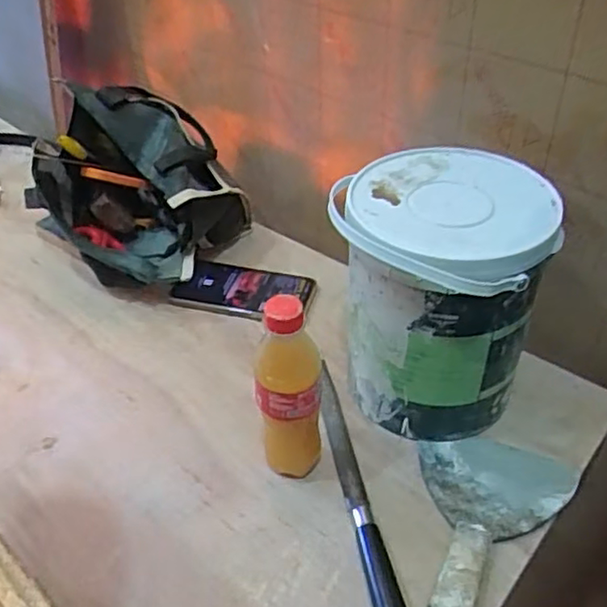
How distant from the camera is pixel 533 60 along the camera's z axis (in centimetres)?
56.7

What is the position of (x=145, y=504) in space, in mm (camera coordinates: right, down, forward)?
(-139, 177, 567)

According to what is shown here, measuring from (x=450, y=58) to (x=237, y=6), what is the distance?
328mm

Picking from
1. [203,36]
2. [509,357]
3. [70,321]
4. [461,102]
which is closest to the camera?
[509,357]

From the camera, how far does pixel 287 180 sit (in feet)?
2.96

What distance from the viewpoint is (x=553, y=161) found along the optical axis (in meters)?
0.61

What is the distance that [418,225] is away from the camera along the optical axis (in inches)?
19.80

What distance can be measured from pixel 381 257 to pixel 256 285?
12.11 inches

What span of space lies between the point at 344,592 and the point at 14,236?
0.64 meters

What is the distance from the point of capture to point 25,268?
81.1 cm

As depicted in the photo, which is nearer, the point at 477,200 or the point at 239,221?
the point at 477,200

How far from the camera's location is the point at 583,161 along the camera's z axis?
58.8cm

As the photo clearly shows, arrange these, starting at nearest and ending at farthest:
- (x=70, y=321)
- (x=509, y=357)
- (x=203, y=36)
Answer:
(x=509, y=357)
(x=70, y=321)
(x=203, y=36)

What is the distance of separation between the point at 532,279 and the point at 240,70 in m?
0.56

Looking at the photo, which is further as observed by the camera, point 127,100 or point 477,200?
point 127,100

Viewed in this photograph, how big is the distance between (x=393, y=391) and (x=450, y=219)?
0.17 meters

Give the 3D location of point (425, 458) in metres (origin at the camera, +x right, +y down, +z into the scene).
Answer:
(0.112, 0.141, 0.590)

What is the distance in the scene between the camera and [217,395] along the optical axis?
65.1 cm

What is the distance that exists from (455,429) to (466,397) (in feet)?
0.13

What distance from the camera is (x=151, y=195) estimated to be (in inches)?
31.24

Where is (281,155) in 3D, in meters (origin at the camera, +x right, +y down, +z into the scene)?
(-0.031, -0.204, 0.886)

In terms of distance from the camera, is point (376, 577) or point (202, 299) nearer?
point (376, 577)

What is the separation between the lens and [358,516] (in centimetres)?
53.7
